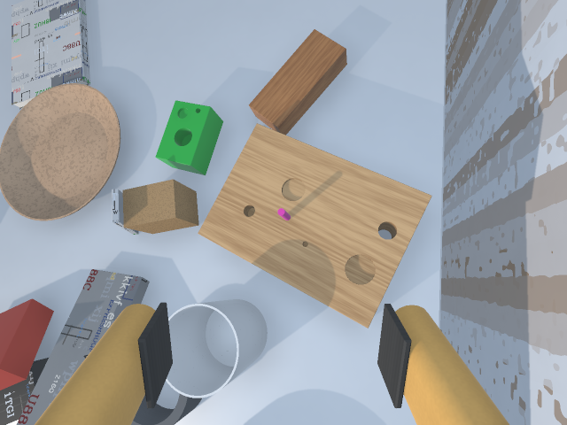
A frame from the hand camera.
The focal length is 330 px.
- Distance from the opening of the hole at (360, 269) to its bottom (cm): 0.7
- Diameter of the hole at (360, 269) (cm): 3.0
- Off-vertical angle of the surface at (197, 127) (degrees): 89
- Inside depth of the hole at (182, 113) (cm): 0.4
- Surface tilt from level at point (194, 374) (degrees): 89
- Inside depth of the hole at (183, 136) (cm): 1.9
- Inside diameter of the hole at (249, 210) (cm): 1.3
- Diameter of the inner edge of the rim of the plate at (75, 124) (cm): 20.8
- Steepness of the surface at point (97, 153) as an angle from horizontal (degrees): 0
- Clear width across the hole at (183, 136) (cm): 2.5
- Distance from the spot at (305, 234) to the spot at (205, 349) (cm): 18.7
